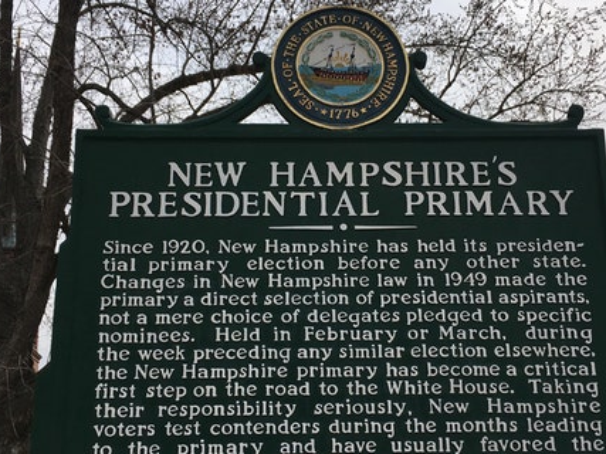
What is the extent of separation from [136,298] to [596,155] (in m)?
2.84

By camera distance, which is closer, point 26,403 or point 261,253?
point 261,253

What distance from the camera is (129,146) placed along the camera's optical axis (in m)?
4.78

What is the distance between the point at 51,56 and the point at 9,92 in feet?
4.61

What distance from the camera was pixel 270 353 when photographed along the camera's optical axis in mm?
4318

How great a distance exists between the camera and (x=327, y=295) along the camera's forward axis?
4459 mm

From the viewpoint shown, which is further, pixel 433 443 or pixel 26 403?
pixel 26 403

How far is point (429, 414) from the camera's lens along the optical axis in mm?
4224

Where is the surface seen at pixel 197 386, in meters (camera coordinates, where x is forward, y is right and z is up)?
(4.25, -0.55, -0.84)

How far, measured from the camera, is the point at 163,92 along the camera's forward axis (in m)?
11.8

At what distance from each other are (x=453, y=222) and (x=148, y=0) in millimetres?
8365

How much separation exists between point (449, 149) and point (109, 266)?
2100 millimetres

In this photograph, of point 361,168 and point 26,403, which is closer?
point 361,168

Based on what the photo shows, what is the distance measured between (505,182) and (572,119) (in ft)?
2.01

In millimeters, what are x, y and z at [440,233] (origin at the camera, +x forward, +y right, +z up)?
(4619, 794, -37)

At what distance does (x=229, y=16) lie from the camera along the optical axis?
40.0 feet

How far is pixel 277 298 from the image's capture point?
445 cm

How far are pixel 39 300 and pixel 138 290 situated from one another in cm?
539

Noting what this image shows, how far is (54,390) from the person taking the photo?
4283 millimetres

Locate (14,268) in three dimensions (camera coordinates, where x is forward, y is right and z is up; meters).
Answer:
(10.73, -3.81, -0.55)

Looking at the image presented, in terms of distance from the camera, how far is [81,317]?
4.43 metres
